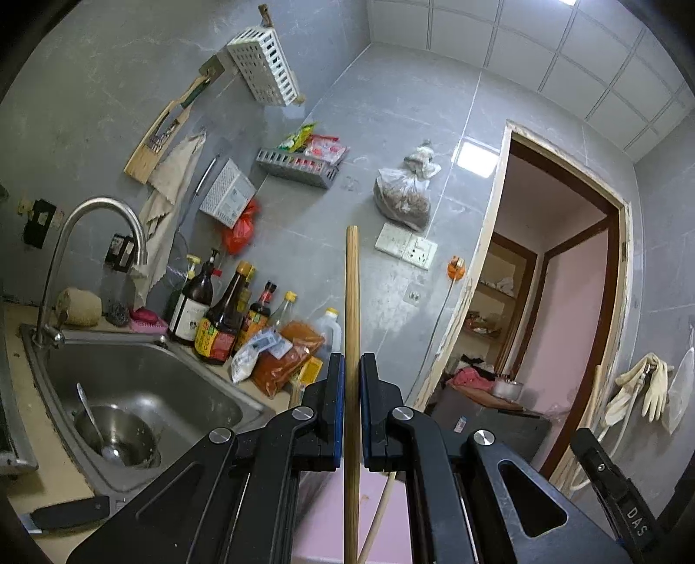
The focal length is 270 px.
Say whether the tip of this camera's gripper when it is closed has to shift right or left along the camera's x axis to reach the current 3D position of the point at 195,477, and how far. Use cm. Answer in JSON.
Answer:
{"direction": "left", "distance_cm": 4.2}

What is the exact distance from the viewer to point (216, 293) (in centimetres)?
67.2

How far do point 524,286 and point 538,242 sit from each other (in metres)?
0.435

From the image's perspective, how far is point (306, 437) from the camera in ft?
0.242

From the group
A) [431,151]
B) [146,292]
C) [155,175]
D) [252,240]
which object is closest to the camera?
[155,175]

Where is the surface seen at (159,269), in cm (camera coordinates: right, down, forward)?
(-43.5, -5.3, 49.9)

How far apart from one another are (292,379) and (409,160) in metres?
0.695

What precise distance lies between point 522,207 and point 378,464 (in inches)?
91.42

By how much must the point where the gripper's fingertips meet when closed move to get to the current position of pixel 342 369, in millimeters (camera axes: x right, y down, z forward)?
(-3, -1, -18)

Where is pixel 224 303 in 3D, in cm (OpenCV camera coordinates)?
(-29.7, 2.6, 59.0)

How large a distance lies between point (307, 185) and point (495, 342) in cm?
187.0

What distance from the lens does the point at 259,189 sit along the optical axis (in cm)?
84.9

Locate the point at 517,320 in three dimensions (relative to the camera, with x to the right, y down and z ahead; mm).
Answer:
(1329, 220, 1794)

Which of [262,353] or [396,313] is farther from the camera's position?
[396,313]

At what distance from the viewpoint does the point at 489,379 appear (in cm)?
156.8

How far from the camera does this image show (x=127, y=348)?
1.354 feet

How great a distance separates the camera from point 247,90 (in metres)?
0.547

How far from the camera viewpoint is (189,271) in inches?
25.36

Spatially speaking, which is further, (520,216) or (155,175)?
(520,216)

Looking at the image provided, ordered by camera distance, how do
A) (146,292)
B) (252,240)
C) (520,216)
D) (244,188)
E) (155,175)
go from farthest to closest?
(520,216)
(252,240)
(244,188)
(146,292)
(155,175)

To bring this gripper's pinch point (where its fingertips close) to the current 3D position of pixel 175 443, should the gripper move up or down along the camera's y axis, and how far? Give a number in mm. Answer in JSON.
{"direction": "down", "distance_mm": 275}

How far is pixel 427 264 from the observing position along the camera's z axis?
74.2 cm

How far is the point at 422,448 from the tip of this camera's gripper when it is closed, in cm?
7.2

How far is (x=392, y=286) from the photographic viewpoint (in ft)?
2.455

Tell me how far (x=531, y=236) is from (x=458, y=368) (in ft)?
4.248

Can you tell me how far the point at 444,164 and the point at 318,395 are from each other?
35.53 inches
